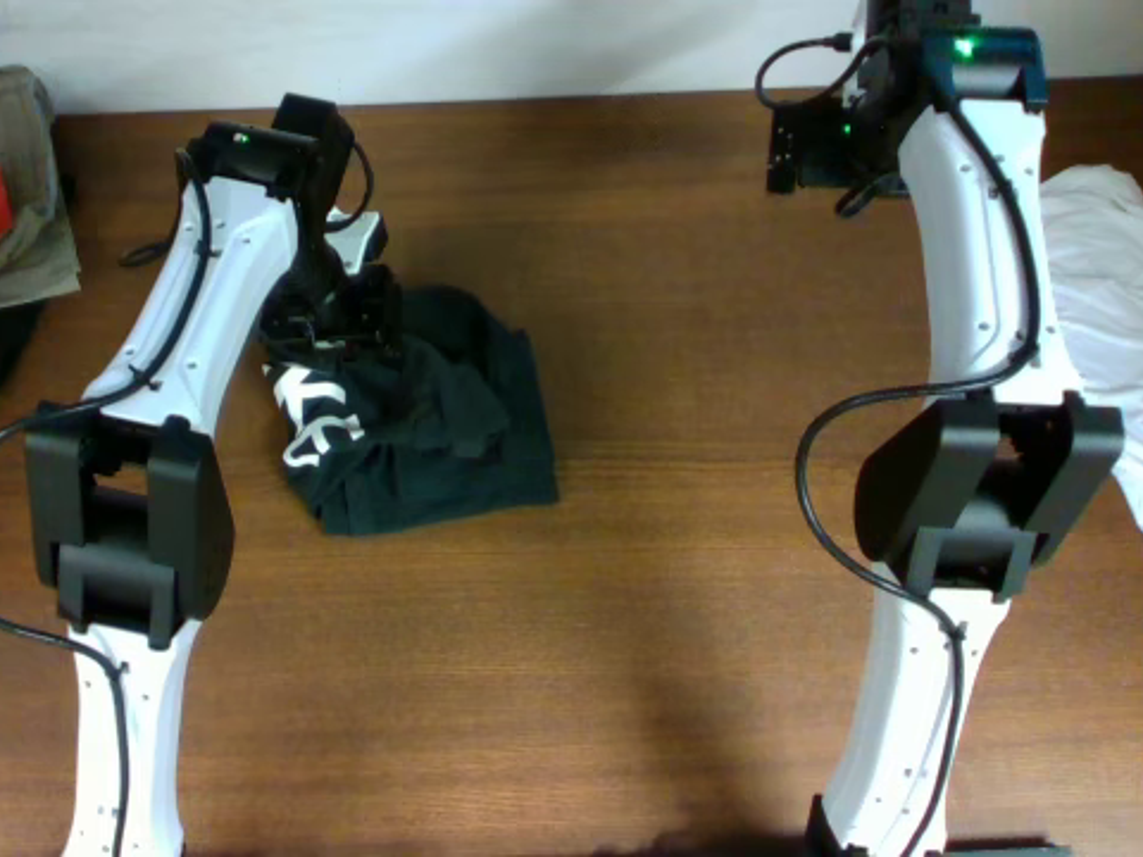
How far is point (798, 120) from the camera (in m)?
0.819
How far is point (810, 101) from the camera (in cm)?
79.8
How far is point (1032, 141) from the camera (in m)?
0.593
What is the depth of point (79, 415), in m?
0.547
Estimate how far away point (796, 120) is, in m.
0.819
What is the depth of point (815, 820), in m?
0.728
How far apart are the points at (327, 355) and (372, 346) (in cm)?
3.7
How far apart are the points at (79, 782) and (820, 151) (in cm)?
66.0
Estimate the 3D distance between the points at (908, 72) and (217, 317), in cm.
41.6
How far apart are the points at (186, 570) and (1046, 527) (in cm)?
45.2
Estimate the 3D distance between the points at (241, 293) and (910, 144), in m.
0.395
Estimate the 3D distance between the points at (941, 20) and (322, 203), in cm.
40.0
